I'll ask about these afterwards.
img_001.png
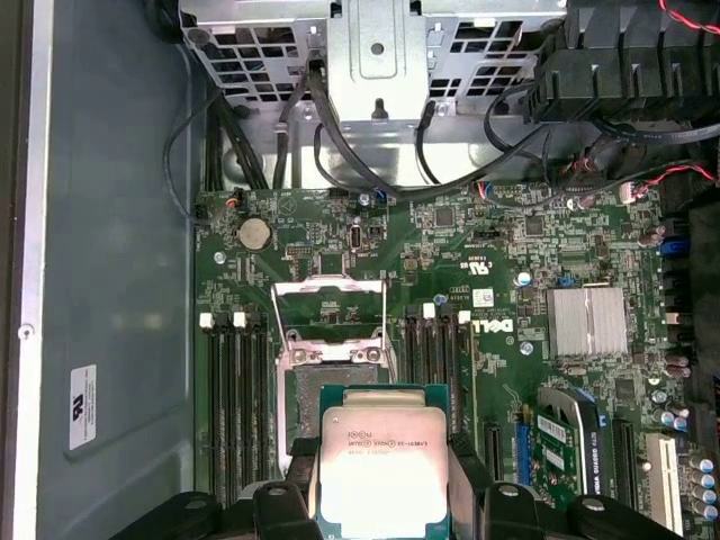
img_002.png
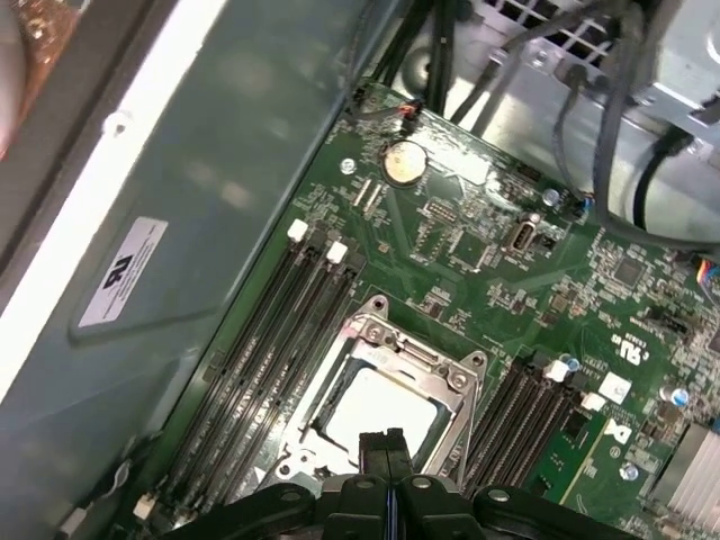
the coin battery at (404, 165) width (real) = 21 mm
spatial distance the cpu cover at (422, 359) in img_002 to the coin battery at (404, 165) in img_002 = 94 mm
